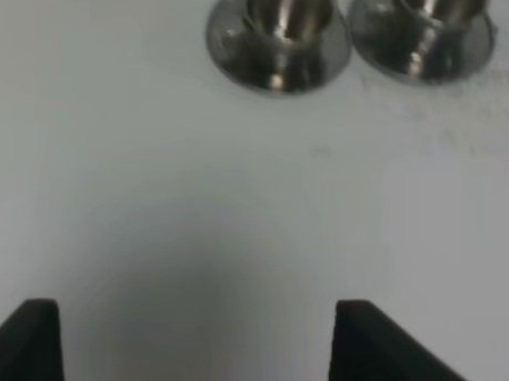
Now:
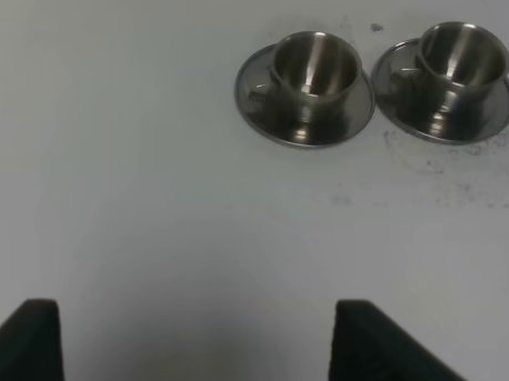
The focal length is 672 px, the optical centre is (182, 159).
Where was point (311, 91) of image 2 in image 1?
[286, 35]
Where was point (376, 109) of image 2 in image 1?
[353, 51]
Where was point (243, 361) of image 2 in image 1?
[226, 323]
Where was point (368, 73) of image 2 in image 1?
[344, 12]
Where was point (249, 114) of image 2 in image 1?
[222, 62]
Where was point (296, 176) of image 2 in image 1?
[272, 126]
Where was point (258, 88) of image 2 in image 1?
[230, 33]
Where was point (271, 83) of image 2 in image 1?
[244, 28]
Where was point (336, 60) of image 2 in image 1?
[310, 1]
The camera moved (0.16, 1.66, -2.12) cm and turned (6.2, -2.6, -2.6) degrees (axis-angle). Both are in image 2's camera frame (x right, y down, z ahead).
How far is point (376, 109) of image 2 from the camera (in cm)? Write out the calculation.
In image 1: (353, 51)
Lens distortion: small
Without the rotation = (353, 51) rotated by (-6.2, 2.6, 2.6) degrees = (387, 132)
Parallax in y = 132 - 109 = 23 px
Pixels from centre = 132 - 159 = -27 px
Depth = (focal length * move down - pixels from centre * move ahead) / parallax = (672 * 1.66 - (-27) * (-2.12)) / 23 = (1115.52 - 57.24) / 23 = 1058.28 / 23 = 46.0 cm
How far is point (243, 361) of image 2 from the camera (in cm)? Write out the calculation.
In image 1: (226, 323)
Lens distortion: small
Without the rotation = (226, 323) rotated by (-6.2, 2.6, 2.6) degrees = (249, 406)
Parallax in y = 406 - 361 = 45 px
Pixels from centre = 406 - 159 = 247 px
Depth = (focal length * move down - pixels from centre * move ahead) / parallax = (672 * 1.66 - 247 * (-2.12)) / 45 = (1115.52 - (-523.64)) / 45 = 1639.16 / 45 = 36.4 cm
